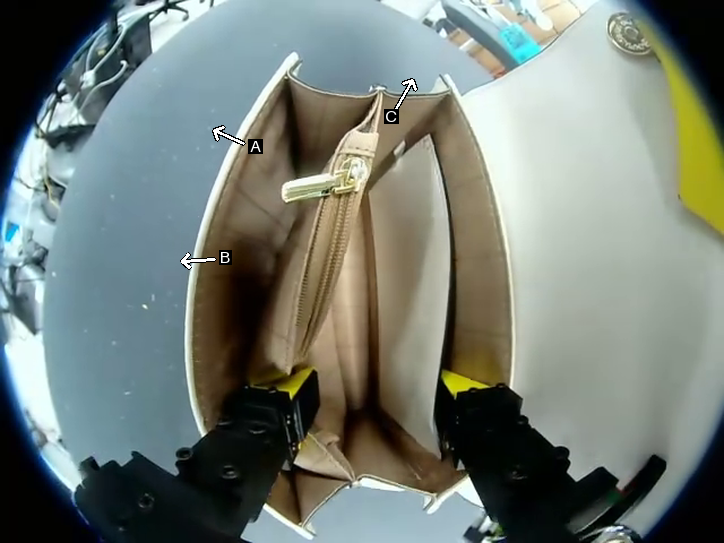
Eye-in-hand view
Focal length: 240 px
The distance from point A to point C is 10 inches.
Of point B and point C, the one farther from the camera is point C.
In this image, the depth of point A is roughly 5 inches.
